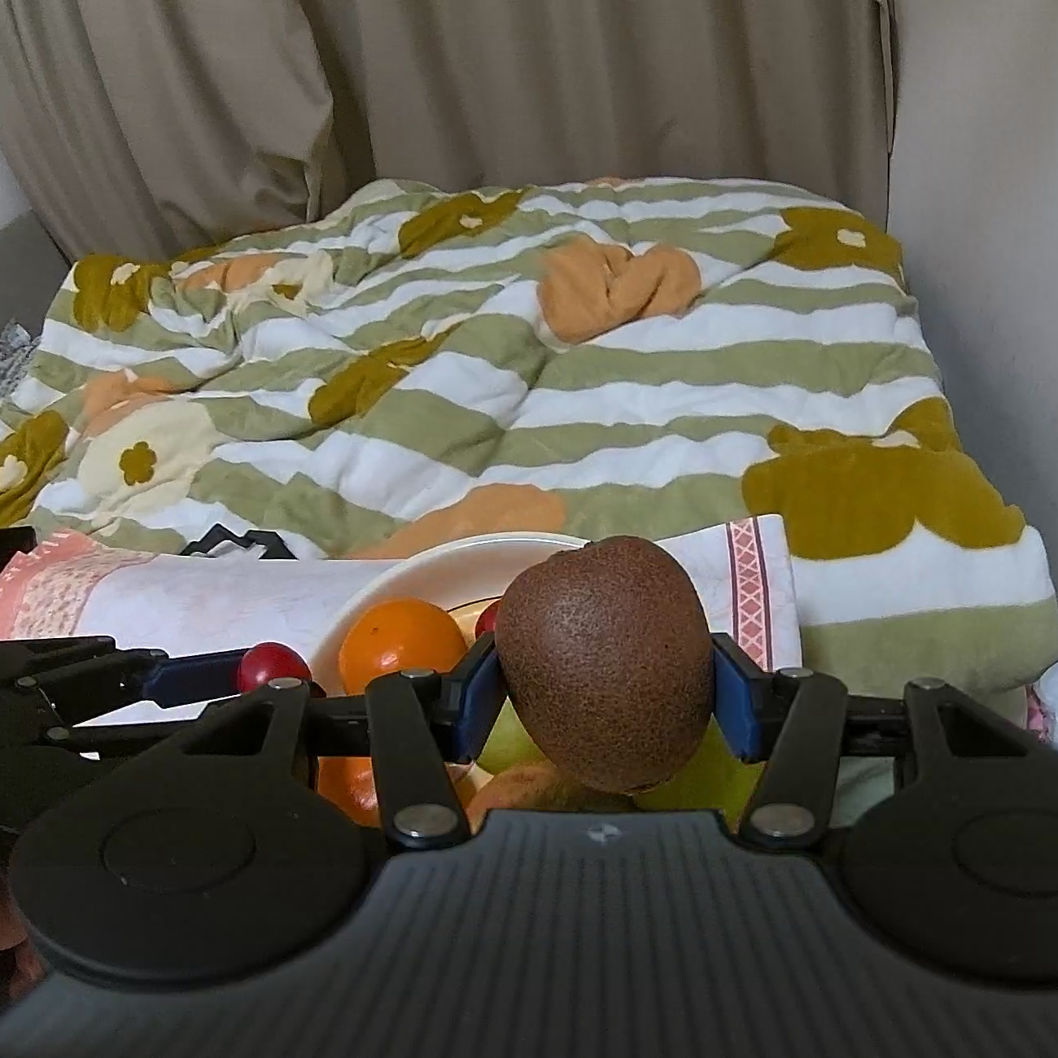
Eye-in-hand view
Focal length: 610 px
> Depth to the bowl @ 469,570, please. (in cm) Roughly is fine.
29 cm.
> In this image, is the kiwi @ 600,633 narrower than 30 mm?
No.
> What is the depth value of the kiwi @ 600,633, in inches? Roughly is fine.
5 in.
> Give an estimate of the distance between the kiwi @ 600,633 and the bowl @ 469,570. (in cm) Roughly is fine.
18 cm.
